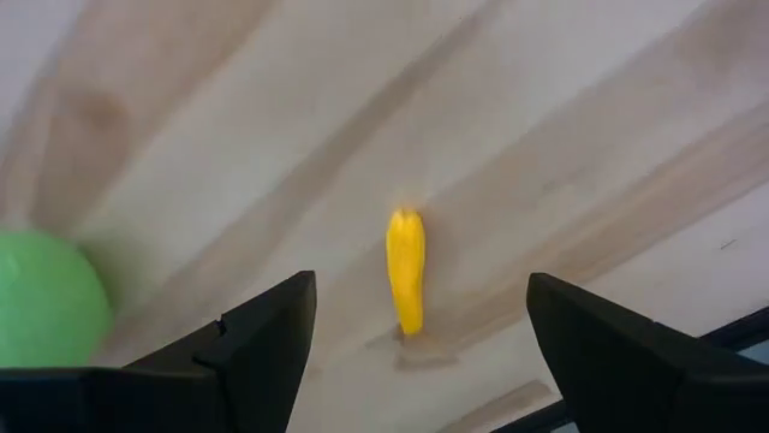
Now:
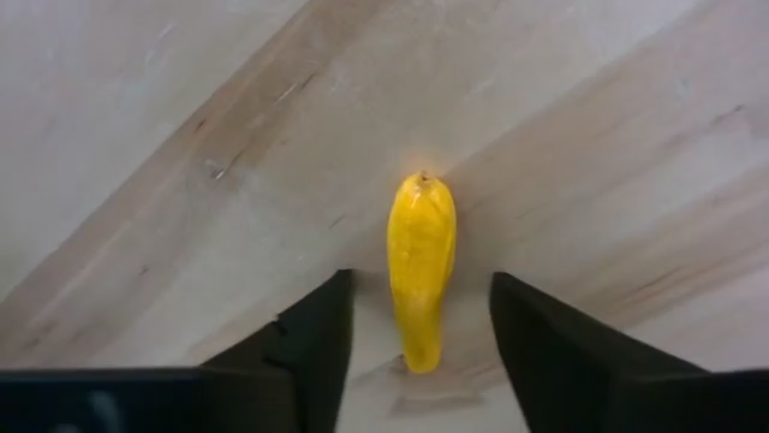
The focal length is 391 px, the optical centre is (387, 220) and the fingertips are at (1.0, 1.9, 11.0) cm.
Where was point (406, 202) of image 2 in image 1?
[395, 226]
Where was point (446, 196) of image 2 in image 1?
[417, 221]
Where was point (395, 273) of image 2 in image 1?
[391, 268]
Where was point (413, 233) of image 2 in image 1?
[400, 244]
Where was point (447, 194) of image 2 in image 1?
[418, 220]
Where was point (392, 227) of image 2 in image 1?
[388, 240]
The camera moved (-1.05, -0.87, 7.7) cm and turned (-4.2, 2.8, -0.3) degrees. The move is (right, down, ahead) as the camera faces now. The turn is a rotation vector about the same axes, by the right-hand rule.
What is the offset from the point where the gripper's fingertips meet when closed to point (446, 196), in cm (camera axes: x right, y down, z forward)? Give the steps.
In image 1: (417, 221)
Lens distortion: small
Corrected for the turn = (417, 221) rotated by (4.2, -2.8, 0.3) degrees = (398, 192)
Shift in x = 398 - 446 = -48 px
Pixels from centre = 398 - 387 = 11 px
Depth = (focal length × move right - pixels from centre × move ahead) / shift = (391 × (-1.05) - 11 × 7.7) / (-48) = (-410.55 - 84.7) / (-48) = -495.25 / (-48) = 10.3 cm
Right of the camera = (x - centre x) × depth / focal length = (446 - 387) × 10.3 / 391 = 1.6 cm
Down from the camera = (y - centre y) × depth / focal length = (196 - 220) × 10.3 / 391 = -0.6 cm
Offset = (right, down, depth) - fingertips = (1.6, -0.6, 10.3) - (1.0, 1.9, 11.0) = (0.6, -2.5, -0.7) cm
Is that point where the fingertips would close? no
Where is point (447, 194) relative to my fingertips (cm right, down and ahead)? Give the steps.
In image 1: (418, 220)
Lens distortion: small
Corrected for the turn = (418, 220) rotated by (4.2, -2.8, 0.3) degrees = (399, 191)
Shift in x = 399 - 447 = -48 px
Pixels from centre = 399 - 387 = 12 px
Depth = (focal length × move right - pixels from centre × move ahead) / shift = (391 × (-1.05) - 12 × 7.7) / (-48) = (-410.55 - 92.4) / (-48) = -502.95 / (-48) = 10.5 cm
Right of the camera = (x - centre x) × depth / focal length = (447 - 387) × 10.5 / 391 = 1.6 cm
Down from the camera = (y - centre y) × depth / focal length = (194 - 220) × 10.5 / 391 = -0.7 cm
Offset = (right, down, depth) - fingertips = (1.6, -0.7, 10.5) - (1.0, 1.9, 11.0) = (0.6, -2.6, -0.5) cm
Is that point where the fingertips would close? no
